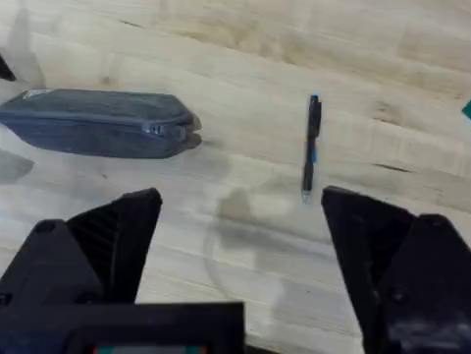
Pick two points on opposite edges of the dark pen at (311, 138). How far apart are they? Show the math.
True size: about 14.4 cm
Endpoints: (306, 203), (316, 95)
Size in pixels = sqrt((316 - 306)^2 + (203 - 95)^2) = 108 px
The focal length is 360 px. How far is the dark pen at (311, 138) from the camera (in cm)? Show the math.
Depth = focal length * true size / size in pixels = 360 * 14.4 / 108 = 48.0 cm
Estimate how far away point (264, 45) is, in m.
0.488
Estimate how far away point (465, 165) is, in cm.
48.1
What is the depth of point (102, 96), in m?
0.425
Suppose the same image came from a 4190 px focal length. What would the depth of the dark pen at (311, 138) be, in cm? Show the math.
Depth = focal length * true size / size in pixels = 4190 * 14.4 / 108 = 558.7 cm
